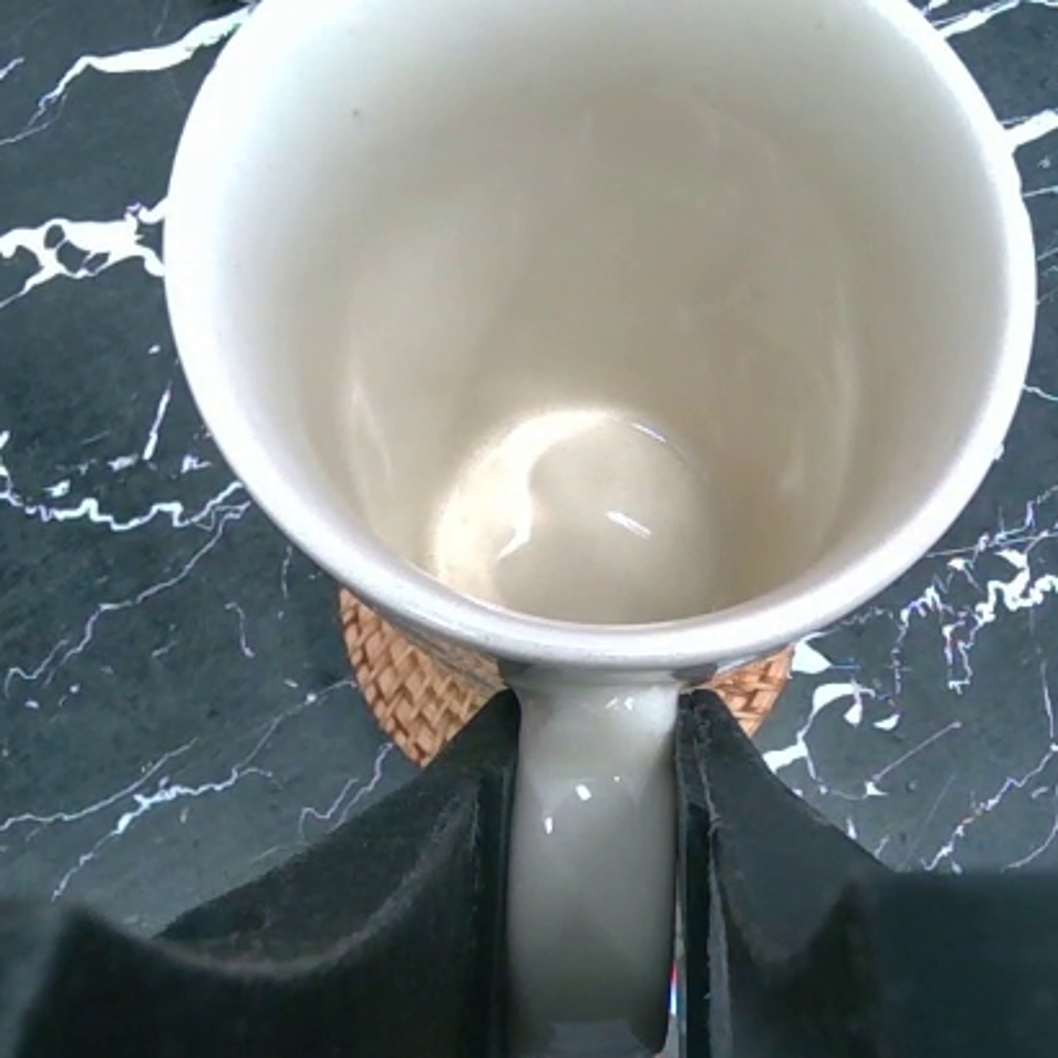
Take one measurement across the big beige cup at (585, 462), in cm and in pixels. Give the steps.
Physical span ~ 7.9 cm
Edges: (340, 580), (1031, 249)
Span in pixels = sqrt((1031 - 340)**2 + (580 - 249)**2) = 766 px
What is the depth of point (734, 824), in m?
0.095
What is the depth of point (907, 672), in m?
0.269
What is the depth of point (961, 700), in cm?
26.9
